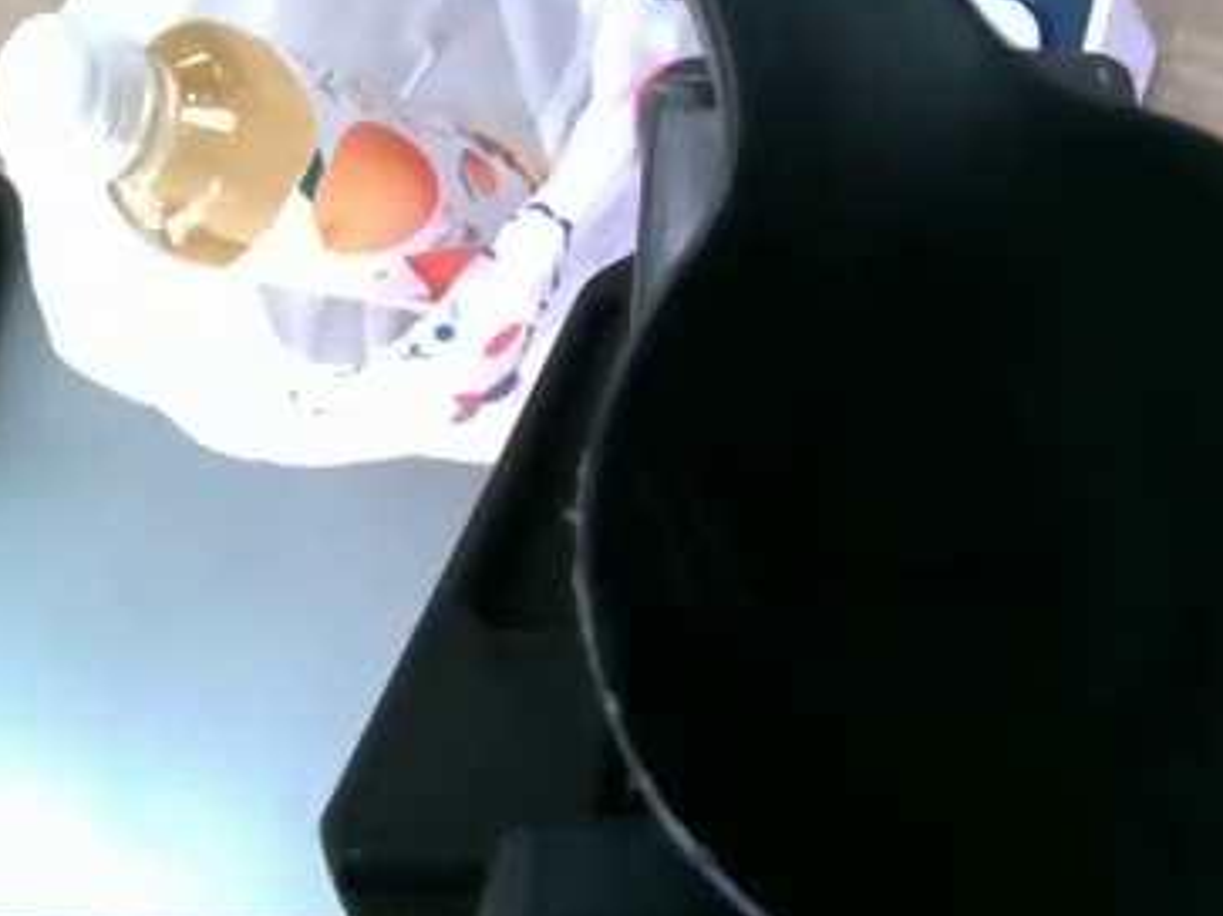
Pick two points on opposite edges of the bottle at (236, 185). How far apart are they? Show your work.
Actual size ≈ 6.0 cm
Endpoints: (201, 265), (292, 63)
Size in pixels = √((292 − 201)² + (265 − 63)²) = 222 px
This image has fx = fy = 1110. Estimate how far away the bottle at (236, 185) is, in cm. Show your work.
Depth = focal length × actual size / size in pixels = 1110 × 6.0 / 222 = 30.0 cm
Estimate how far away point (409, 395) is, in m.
0.318
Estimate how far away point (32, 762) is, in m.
1.550
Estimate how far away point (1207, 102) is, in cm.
30.0
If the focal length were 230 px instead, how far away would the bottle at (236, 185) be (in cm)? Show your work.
Depth = focal length × actual size / size in pixels = 230 × 6.0 / 222 = 6.2 cm
